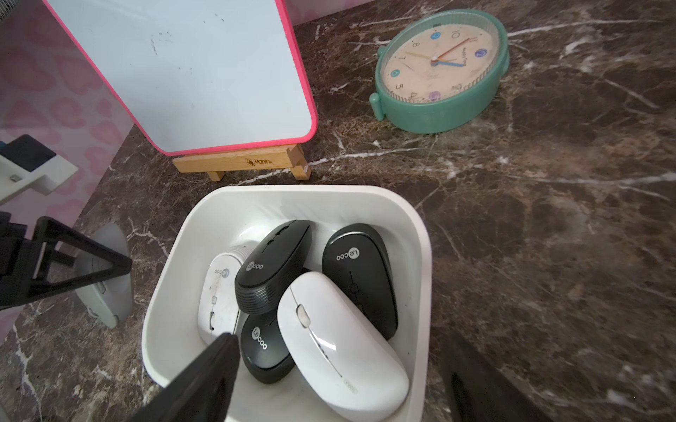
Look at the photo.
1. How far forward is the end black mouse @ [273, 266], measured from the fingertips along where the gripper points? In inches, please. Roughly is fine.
4
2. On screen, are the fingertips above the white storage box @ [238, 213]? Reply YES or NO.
NO
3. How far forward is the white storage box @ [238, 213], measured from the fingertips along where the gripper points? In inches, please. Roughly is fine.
7
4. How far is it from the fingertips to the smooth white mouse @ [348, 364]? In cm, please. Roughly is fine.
7
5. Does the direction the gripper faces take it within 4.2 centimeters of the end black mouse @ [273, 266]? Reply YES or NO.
NO
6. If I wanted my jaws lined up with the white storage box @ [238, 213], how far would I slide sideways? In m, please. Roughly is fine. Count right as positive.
-0.11
